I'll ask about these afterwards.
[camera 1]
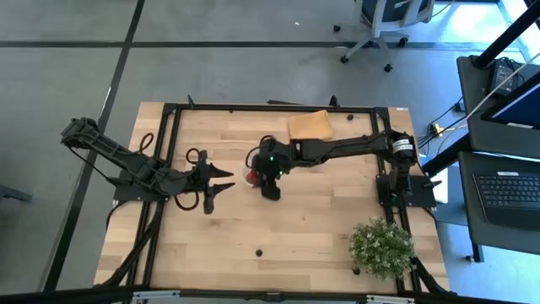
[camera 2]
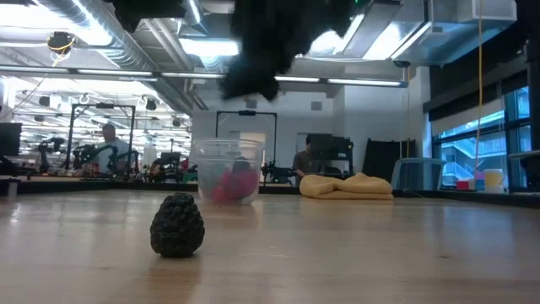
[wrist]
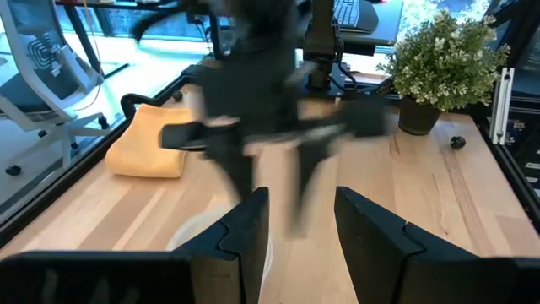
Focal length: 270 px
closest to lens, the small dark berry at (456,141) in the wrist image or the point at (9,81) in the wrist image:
the small dark berry at (456,141) in the wrist image
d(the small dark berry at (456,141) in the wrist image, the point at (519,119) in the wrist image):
22.0 cm
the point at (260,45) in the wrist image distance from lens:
19.6 cm
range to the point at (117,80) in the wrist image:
280.7 cm
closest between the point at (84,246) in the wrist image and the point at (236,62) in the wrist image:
the point at (236,62) in the wrist image
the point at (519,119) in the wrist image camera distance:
60.2 cm
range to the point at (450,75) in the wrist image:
44.4 cm
